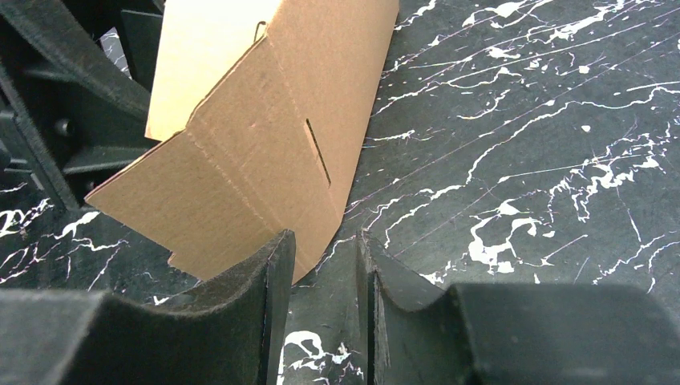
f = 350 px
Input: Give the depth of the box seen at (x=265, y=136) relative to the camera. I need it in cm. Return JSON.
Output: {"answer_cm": 12.9}
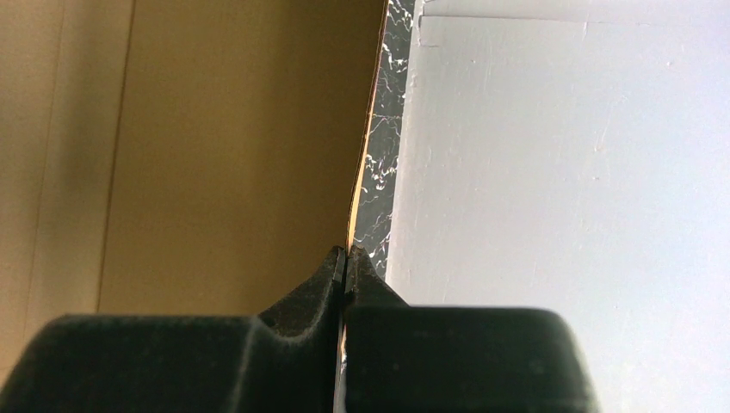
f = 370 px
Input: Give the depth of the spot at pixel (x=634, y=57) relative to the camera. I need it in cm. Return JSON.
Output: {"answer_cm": 48.3}
